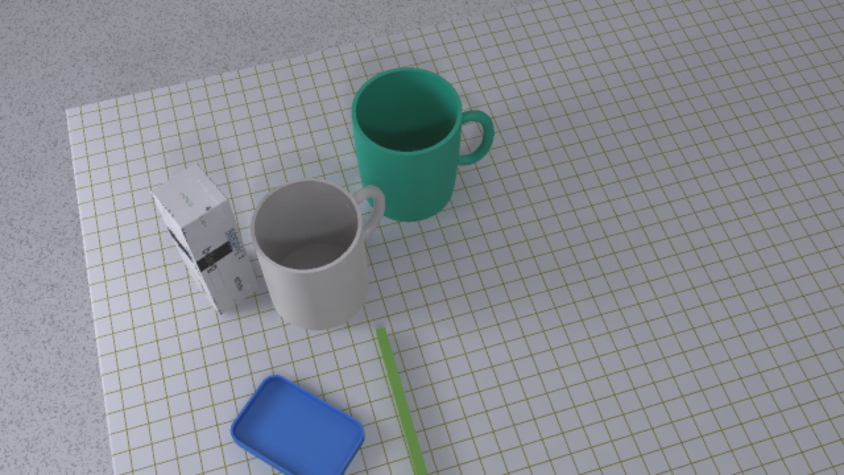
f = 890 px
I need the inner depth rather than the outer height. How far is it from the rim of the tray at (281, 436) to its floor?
roughly 0.9 centimeters
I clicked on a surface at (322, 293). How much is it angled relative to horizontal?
roughly 90°
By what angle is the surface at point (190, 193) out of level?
roughly 0°
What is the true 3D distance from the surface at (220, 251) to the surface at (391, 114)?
roughly 21.5 centimeters
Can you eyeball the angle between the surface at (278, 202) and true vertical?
roughly 0°
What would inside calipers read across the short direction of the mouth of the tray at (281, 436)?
roughly 6.1 centimeters
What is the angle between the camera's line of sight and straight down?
roughly 30°
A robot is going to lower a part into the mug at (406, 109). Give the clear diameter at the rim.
roughly 8.7 centimeters
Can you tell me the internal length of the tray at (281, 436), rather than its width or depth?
roughly 9.4 centimeters
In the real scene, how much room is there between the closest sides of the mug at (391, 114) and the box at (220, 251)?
roughly 12.7 centimeters
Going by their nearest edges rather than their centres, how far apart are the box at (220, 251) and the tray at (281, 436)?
roughly 7.8 centimeters
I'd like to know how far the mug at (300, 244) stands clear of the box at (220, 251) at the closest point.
roughly 0.9 centimeters
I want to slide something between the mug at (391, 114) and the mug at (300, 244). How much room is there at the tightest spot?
roughly 1.1 centimeters
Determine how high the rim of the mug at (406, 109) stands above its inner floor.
roughly 10.8 centimeters
